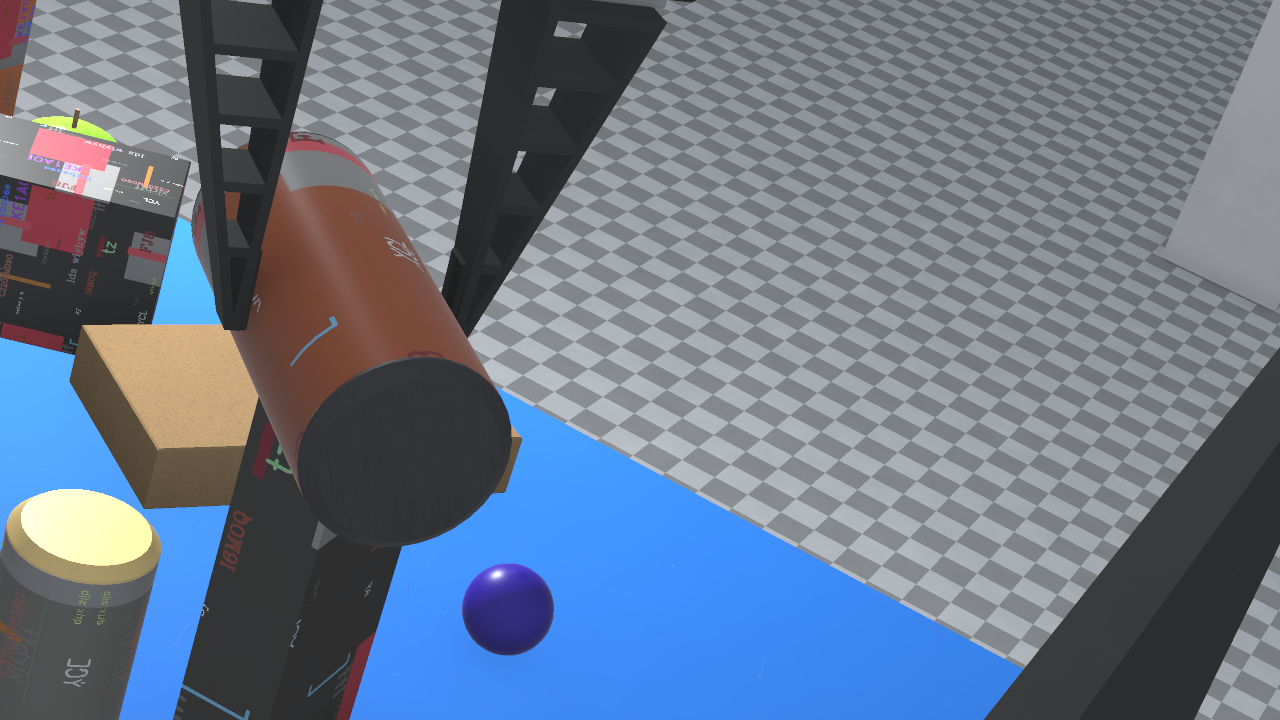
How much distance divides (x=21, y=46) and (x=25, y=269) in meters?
0.166

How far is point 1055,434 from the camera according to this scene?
305.7 cm

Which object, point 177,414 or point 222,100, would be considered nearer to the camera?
point 222,100

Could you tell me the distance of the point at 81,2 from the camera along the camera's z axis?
3.296m

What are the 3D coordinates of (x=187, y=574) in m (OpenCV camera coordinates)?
(-0.194, 0.092, 1.143)

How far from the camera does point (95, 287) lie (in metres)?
1.251

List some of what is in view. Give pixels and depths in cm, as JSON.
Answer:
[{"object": "ball", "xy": [508, 609], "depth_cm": 113.6}]

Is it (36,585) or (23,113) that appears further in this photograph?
(23,113)

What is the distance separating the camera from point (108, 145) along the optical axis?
1.280 meters

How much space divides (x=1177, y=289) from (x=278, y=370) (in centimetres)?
299.6

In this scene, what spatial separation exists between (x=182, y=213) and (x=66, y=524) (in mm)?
2017

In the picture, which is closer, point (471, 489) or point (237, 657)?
point (471, 489)

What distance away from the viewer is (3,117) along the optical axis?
127.3 centimetres

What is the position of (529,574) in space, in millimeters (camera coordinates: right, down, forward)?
(-47, 92, 1148)

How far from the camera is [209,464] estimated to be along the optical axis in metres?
1.178

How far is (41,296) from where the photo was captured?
1253 mm

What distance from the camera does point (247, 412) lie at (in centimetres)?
120.8

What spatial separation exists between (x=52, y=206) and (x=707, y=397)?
1.695 meters
